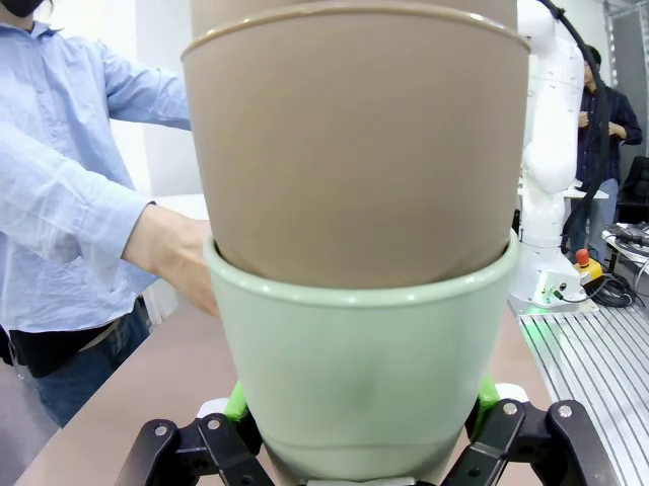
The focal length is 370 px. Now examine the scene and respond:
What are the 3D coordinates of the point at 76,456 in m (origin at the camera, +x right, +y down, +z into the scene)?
(-0.292, 0.244, 0.313)

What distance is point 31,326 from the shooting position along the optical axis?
1.440ft

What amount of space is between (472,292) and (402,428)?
3.6 centimetres

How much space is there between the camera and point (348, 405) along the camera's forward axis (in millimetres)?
70

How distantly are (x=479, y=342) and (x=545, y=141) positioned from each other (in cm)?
81.3

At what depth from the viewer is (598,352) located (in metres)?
0.606

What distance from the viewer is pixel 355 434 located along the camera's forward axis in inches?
2.92

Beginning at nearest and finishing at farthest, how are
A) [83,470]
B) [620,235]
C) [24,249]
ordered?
[83,470] → [24,249] → [620,235]

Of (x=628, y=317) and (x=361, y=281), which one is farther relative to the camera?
(x=628, y=317)

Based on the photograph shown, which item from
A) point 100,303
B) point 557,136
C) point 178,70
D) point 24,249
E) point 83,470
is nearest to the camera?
point 83,470

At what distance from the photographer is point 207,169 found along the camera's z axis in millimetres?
65

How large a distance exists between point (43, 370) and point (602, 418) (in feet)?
3.177

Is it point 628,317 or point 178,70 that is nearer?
point 628,317

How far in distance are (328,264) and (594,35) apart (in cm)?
446.5

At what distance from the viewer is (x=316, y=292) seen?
0.200ft

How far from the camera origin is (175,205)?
63.01 inches

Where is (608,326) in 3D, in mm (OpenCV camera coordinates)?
(681, 185, 684)

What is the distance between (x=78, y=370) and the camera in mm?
537

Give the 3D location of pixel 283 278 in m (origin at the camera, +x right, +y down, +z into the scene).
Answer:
(-0.007, 0.005, 0.064)

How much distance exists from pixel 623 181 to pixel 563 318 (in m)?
2.505

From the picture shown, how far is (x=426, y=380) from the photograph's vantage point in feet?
0.223

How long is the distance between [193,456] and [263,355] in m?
0.044

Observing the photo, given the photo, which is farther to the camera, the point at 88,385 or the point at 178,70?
the point at 178,70
